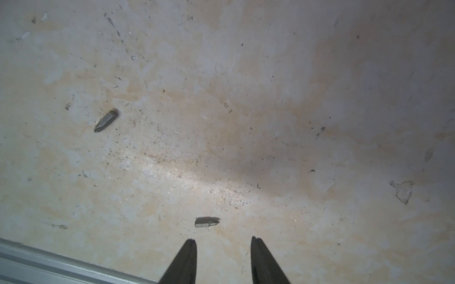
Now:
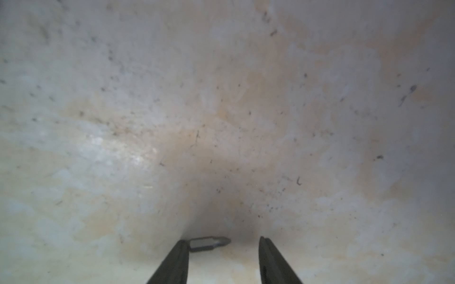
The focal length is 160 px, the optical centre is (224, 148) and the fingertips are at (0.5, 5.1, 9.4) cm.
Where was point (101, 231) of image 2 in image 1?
[149, 212]
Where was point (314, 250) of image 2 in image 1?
[279, 235]
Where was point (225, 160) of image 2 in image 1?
[212, 173]
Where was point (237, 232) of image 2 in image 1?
[223, 217]
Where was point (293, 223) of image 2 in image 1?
[260, 213]
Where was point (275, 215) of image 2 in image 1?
[246, 207]
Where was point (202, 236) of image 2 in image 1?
[202, 216]
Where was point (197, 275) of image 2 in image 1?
[201, 245]
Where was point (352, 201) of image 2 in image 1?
[300, 200]
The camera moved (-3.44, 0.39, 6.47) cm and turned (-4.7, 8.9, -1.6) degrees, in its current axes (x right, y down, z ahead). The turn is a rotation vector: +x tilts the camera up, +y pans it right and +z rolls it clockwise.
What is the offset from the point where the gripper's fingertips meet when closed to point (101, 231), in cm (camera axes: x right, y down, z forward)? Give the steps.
In image 1: (149, 212)
Lens distortion: small, but non-square pixels can throw off triangulation
Depth by eye ≈ 8.1 cm
Right of the camera ≈ -6.3 cm
Down from the camera ≈ 4.0 cm
Offset = (right, down, depth) - fingertips = (-6.3, 4.0, 8.1) - (0.5, 5.1, 9.4) = (-6.8, -1.1, -1.3) cm
Between the fingers? no
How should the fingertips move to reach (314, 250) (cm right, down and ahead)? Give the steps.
In image 1: (279, 235)
Lens distortion: small
Without the rotation = (279, 235) rotated by (4.7, -8.9, 1.6) degrees = (249, 217)
Disparity in x = 249 - 314 = -65 px
Pixels from centre = 249 - 224 = 25 px
Depth = (focal length * move right - pixels from centre * move ahead) / disparity = (160 * (-3.44) - 25 * 6.47) / (-65) = (-550.4 - 161.75) / (-65) = -712.15 / (-65) = 11.0 cm
Right of the camera ≈ 6.2 cm
Down from the camera ≈ 6.6 cm
Offset = (right, down, depth) - fingertips = (6.2, 6.6, 11.0) - (0.5, 5.1, 9.4) = (5.7, 1.5, 1.6) cm
Between the fingers? no
